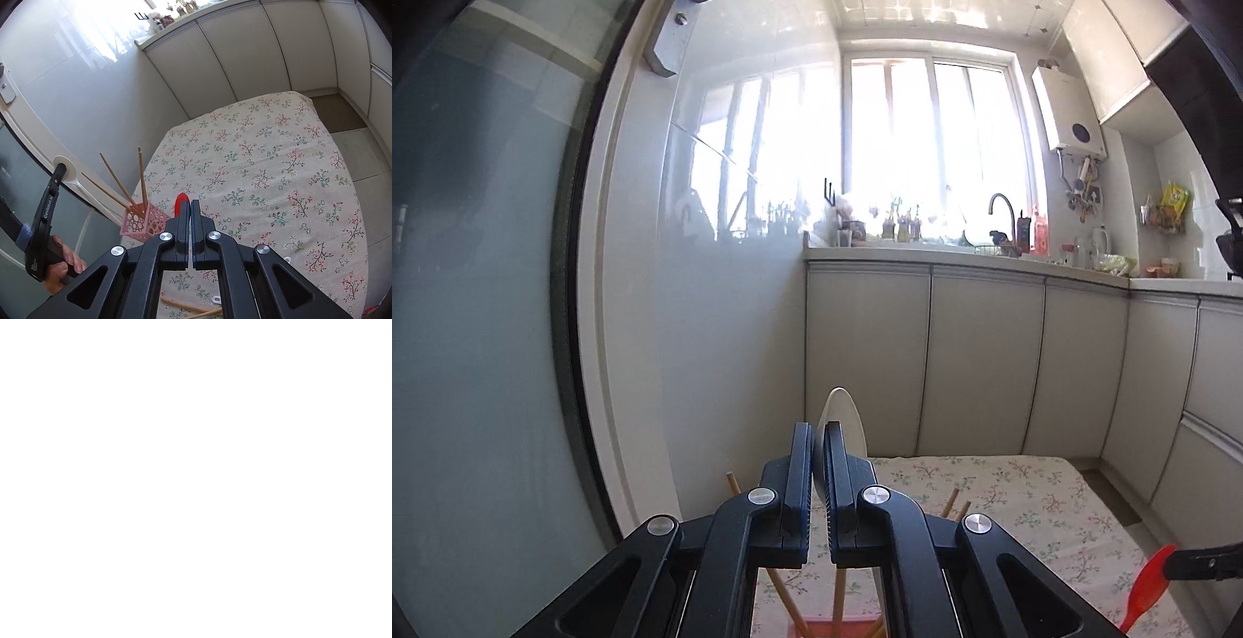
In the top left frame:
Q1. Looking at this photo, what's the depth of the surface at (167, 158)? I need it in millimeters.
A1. 566 millimeters

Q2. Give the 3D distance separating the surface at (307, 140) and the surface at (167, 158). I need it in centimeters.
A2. 46.4 centimeters

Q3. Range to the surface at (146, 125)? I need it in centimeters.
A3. 79.7 centimeters

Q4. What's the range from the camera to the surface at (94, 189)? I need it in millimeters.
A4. 373 millimeters

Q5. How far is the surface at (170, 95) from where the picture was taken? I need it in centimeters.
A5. 104.8 centimeters

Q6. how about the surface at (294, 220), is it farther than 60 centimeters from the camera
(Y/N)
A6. N

